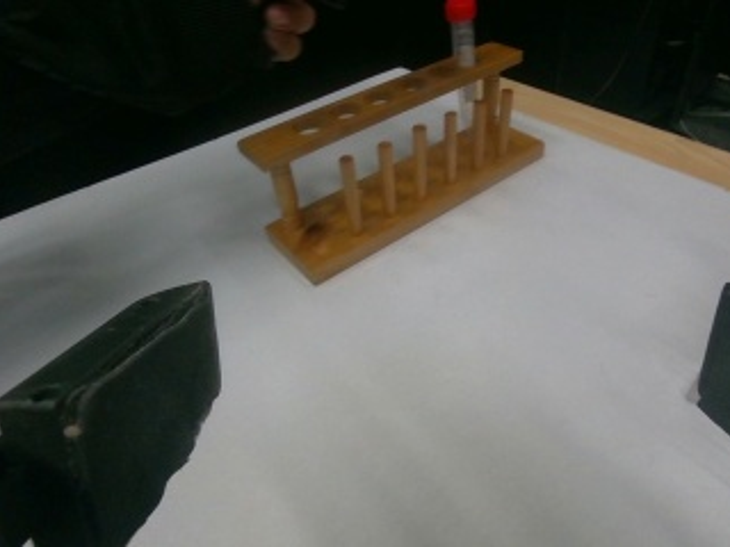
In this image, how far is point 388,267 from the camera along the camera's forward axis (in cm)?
34.5

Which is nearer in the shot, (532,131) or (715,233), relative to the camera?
(715,233)

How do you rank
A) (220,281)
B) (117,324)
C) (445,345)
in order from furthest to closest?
(220,281) > (445,345) > (117,324)

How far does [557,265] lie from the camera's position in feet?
1.074

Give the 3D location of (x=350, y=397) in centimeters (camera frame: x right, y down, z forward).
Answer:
(-0.7, 6.8, 27.1)

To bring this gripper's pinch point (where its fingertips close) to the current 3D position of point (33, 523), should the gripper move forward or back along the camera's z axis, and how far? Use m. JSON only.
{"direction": "back", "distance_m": 0.050}

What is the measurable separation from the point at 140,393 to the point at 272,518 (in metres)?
0.187

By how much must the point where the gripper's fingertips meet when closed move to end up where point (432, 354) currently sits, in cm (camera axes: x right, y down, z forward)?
(2.1, 4.1, 17.5)

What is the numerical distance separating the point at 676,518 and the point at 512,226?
21.5 cm

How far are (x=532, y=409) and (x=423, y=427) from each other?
5.8cm

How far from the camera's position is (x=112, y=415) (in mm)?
64

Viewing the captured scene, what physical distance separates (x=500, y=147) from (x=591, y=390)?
223mm

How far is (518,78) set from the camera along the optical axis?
1533 millimetres

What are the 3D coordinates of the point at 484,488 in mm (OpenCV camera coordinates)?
(56, 100, 225)

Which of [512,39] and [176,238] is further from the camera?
[512,39]

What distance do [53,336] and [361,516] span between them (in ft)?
0.776

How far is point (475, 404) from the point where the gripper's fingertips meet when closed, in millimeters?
165

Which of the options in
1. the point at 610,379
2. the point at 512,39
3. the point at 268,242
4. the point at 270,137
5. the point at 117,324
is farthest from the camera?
the point at 512,39

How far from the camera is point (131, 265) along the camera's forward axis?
382 millimetres

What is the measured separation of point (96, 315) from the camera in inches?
13.56

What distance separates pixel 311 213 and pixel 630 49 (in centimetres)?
136.6

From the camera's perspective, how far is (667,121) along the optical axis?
1.559 meters

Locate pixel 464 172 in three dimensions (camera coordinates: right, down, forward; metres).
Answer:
(0.080, -0.082, 0.394)

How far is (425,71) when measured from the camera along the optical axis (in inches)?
14.90

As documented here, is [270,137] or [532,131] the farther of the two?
[532,131]

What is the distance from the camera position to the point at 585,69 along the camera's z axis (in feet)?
4.643

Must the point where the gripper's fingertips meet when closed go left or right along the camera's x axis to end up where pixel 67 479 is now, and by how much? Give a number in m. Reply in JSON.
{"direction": "left", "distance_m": 0.052}
